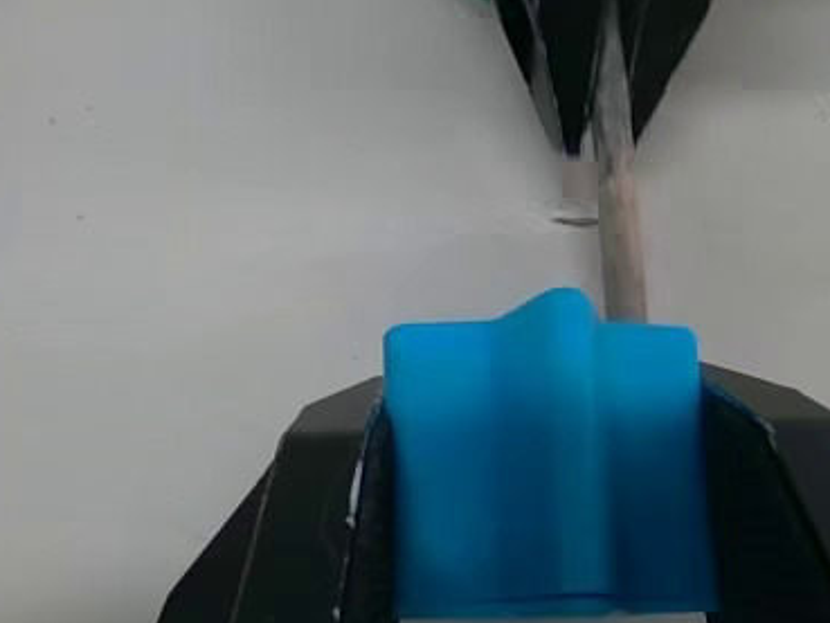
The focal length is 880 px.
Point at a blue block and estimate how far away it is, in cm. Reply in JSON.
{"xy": [549, 464], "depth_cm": 8.0}
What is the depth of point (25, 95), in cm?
11.7
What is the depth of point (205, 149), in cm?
11.5
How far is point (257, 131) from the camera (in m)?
0.116
